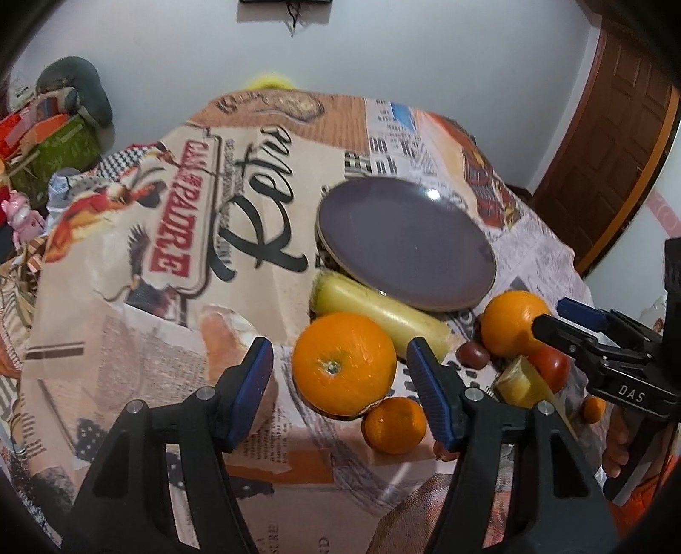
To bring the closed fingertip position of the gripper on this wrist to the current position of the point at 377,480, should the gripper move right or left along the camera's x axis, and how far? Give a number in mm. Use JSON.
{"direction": "right", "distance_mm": 22}

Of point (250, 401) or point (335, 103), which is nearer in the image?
point (250, 401)

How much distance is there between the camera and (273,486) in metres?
0.11

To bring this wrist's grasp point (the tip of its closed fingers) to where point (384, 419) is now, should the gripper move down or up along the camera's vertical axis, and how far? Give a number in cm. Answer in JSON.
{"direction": "down", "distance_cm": 4.7}

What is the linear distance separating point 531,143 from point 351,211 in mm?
2085

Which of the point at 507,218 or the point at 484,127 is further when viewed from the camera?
the point at 484,127

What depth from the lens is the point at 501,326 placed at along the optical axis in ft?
0.57

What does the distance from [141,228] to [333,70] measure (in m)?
1.22

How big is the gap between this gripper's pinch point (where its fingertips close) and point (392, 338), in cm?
5.4

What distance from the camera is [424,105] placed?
1.18 m

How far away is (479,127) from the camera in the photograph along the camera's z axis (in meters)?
1.32

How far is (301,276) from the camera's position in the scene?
216 millimetres

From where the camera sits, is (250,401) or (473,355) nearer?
(250,401)

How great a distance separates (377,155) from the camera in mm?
400

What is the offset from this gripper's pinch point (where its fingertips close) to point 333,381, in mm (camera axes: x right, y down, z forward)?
(-4, 22, 0)

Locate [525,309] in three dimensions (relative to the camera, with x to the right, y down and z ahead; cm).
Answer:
(14.5, 2.7, 16.8)

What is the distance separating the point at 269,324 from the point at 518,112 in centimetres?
198.6

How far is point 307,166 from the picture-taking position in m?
0.33

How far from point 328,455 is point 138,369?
0.14 m

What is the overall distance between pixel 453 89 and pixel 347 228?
1.45 metres

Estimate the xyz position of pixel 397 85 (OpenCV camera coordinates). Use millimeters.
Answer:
(288, -976, 1070)

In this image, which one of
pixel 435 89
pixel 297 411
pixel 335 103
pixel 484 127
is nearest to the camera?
pixel 297 411

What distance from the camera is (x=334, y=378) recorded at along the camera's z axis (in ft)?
0.43

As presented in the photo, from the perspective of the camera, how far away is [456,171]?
1.364 feet

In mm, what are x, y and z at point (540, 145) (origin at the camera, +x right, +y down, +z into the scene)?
(1599, -1031, 1451)

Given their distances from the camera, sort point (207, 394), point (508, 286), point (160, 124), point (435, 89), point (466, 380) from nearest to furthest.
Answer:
point (207, 394)
point (466, 380)
point (508, 286)
point (160, 124)
point (435, 89)

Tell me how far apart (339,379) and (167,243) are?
0.612 feet
